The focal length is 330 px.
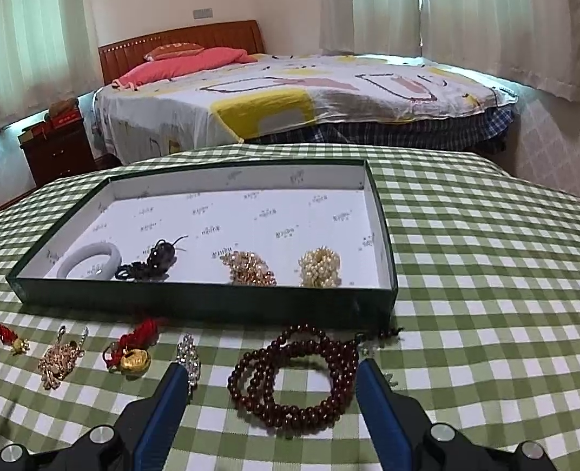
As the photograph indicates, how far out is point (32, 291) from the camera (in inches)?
8.83

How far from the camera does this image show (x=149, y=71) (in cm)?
183.7

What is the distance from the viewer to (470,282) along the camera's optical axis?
0.235m

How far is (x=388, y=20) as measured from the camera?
4.987 feet

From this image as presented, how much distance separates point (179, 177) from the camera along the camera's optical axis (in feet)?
1.269

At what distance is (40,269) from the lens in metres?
0.270

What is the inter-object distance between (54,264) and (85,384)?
182mm

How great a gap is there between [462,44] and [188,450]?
179.9 cm

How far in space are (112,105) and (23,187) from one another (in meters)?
1.260

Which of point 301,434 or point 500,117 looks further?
point 500,117

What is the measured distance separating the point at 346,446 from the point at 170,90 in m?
1.105

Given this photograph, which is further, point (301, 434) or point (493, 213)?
point (493, 213)

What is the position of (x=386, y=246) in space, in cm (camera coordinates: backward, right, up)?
(-22.8, 6.8, -0.6)

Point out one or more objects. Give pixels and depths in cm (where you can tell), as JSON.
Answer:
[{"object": "dark red bead string", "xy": [281, 414]}, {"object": "silver brooch", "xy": [189, 357]}, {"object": "round table", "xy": [524, 347], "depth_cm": 17.6}, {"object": "dark green tray", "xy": [200, 302], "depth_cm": 20.3}, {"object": "white bangle", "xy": [108, 252]}, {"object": "dark nightstand", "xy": [60, 152], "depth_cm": 174.5}]

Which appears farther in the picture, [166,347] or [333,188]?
[333,188]

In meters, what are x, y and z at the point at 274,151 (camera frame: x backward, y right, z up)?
(-0.556, -0.026, 0.145)

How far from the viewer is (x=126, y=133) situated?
47.57 inches

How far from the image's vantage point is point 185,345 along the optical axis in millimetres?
186
